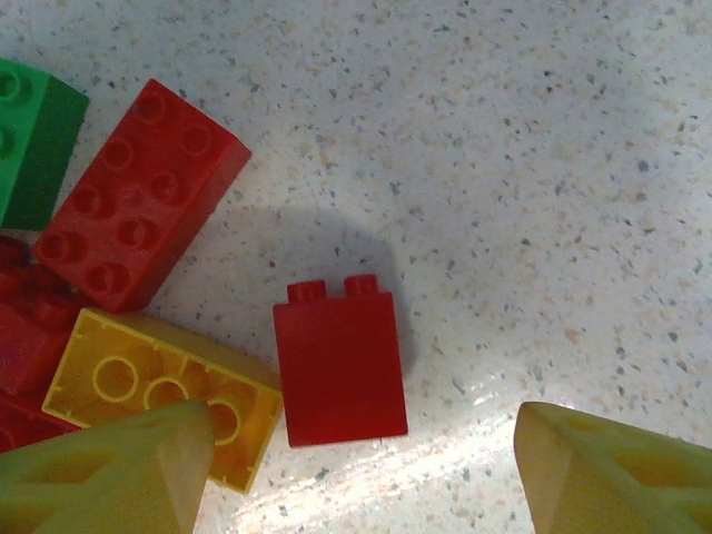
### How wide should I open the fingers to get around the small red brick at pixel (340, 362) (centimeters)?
Maybe 3.1 cm.

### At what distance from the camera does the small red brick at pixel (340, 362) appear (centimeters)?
It's 11.2 cm away.

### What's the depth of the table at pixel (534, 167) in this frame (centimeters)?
The depth is 14.3 cm.

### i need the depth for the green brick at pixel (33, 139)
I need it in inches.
Looks like 5.0 in.

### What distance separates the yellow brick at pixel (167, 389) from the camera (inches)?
5.0 in, roughly.

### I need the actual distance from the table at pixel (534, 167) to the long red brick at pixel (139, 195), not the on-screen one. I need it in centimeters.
approx 12.4 cm

